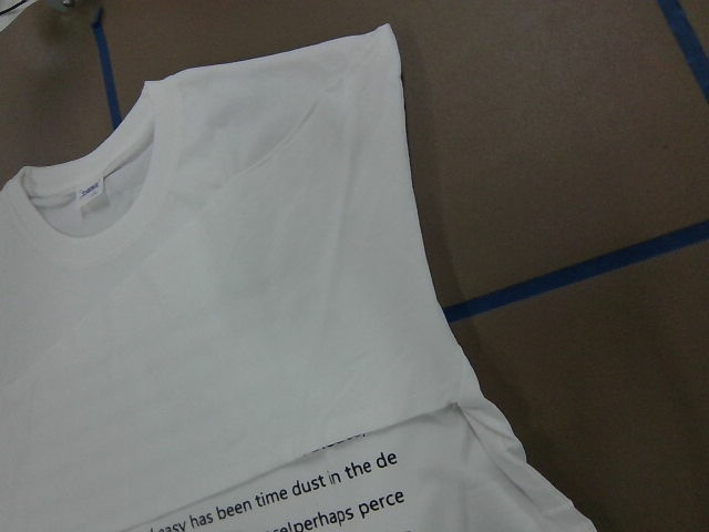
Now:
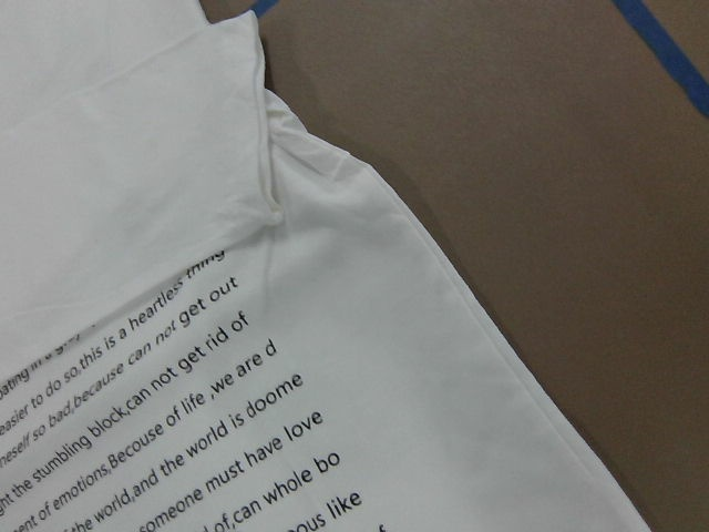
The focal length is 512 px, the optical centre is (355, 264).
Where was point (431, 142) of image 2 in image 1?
out of view
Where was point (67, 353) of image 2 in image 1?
out of view
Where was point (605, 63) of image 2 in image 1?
out of view
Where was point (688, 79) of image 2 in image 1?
out of view
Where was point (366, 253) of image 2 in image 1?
out of view
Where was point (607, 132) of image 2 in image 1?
out of view
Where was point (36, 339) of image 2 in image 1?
out of view
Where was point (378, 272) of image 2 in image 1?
out of view
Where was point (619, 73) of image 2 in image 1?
out of view
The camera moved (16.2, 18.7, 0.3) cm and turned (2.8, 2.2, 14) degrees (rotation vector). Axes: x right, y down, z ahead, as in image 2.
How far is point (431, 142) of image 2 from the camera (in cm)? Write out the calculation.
Match in image 1: out of view, so can't triangulate
Estimated depth ≈ 25.8 cm
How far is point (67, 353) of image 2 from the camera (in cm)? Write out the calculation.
Match in image 1: out of view, so can't triangulate
Estimated depth ≈ 31.9 cm
